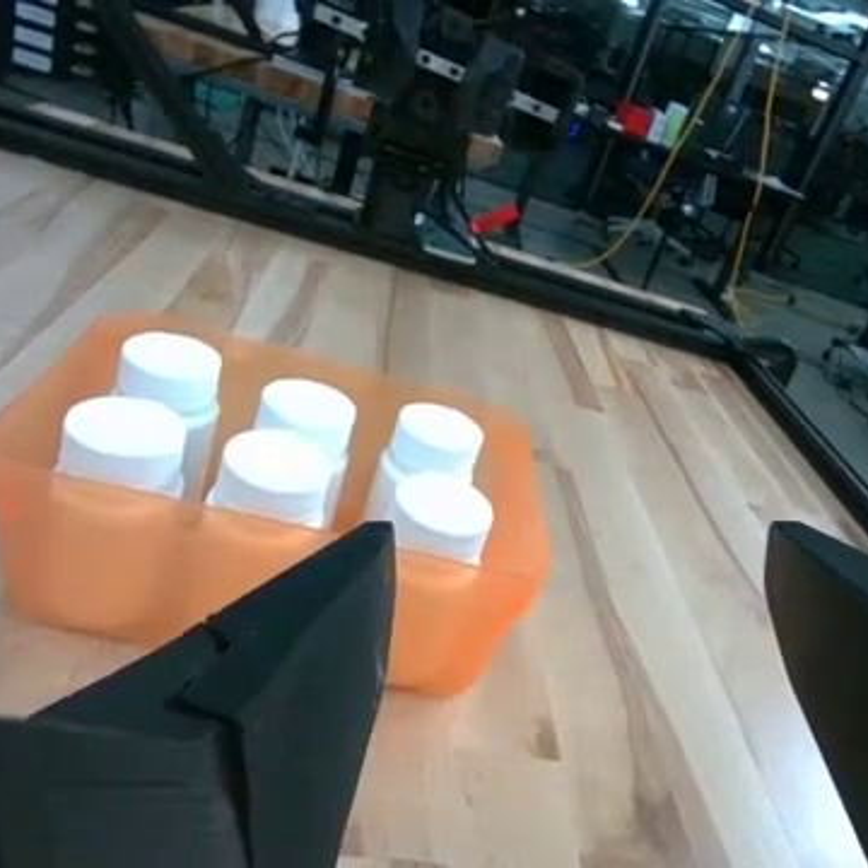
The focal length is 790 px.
- The basket at (75, 567): still ahead of the fingertips after they advance 5.7 centimeters in the direction they face?
= yes
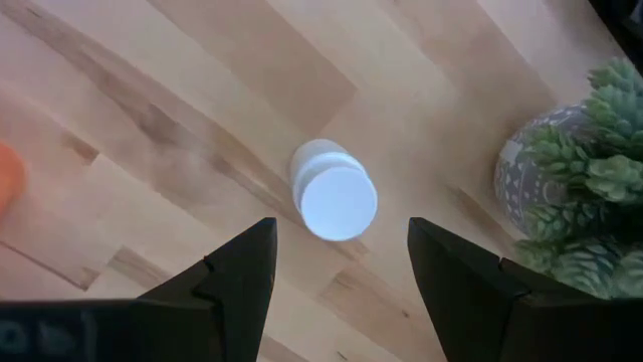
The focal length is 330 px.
- The potted plant: still ahead of the fingertips after they advance 2 centimeters in the direction they face?
= yes
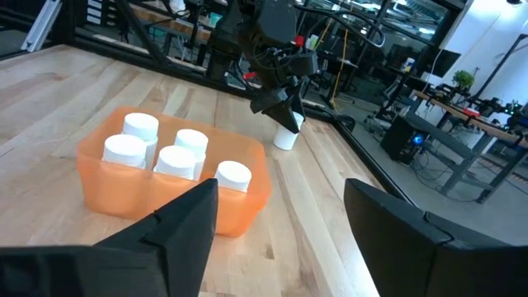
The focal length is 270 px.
- The orange basket at (178, 178): still ahead of the fingertips after they advance 30 centimeters in the direction they face?
= no
